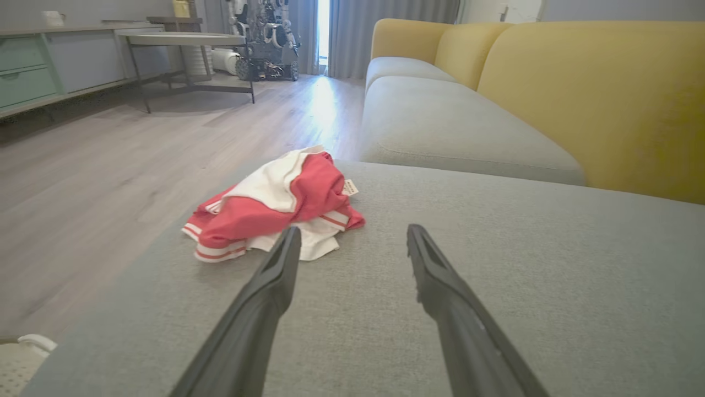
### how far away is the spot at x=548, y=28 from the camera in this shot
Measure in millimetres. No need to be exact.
I'd say 977 millimeters.

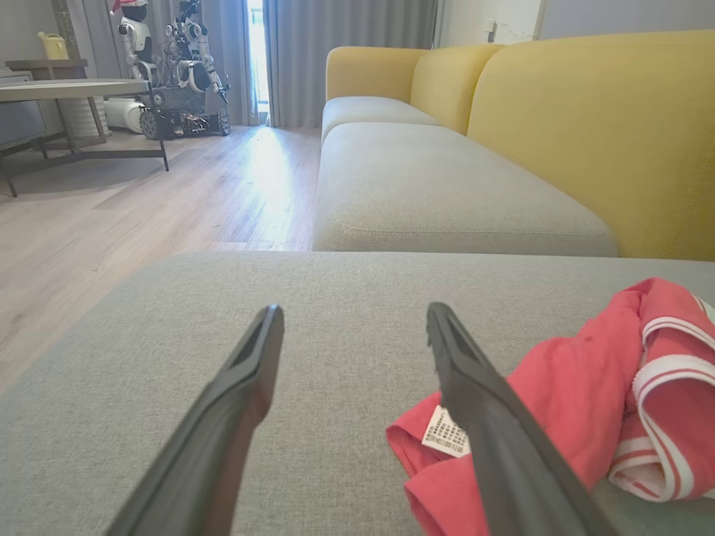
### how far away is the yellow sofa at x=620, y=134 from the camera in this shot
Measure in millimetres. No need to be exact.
I'd say 729 millimeters.

